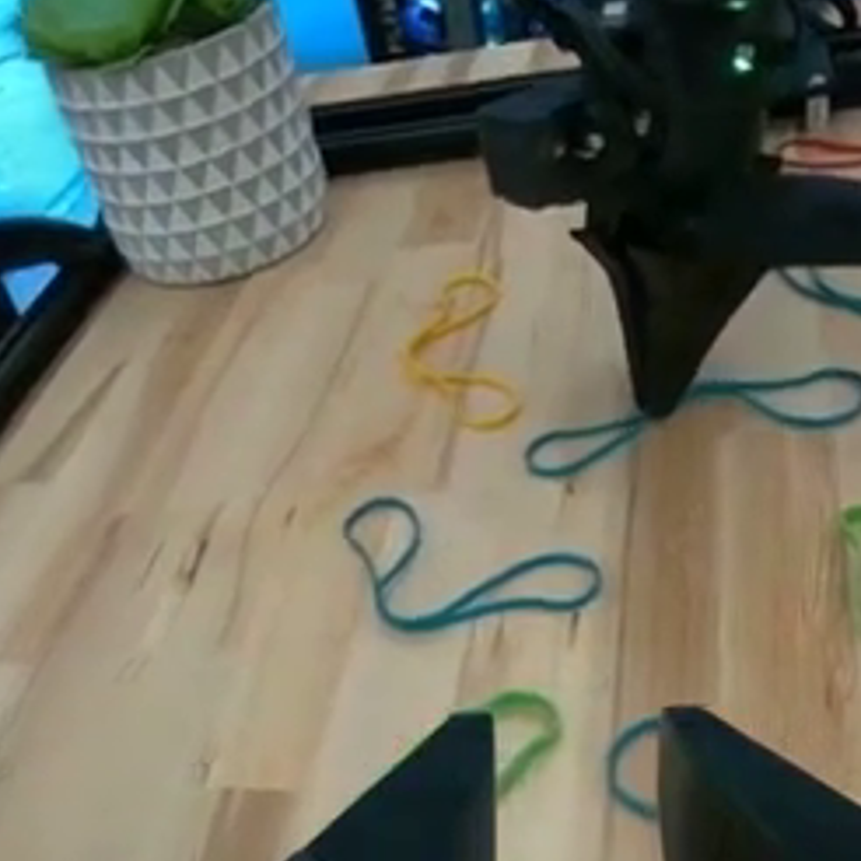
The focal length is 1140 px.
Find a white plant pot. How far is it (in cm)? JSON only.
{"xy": [190, 120], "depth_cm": 59.5}
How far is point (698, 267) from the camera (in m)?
0.424
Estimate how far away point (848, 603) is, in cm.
38.3
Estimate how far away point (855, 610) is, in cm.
38.0
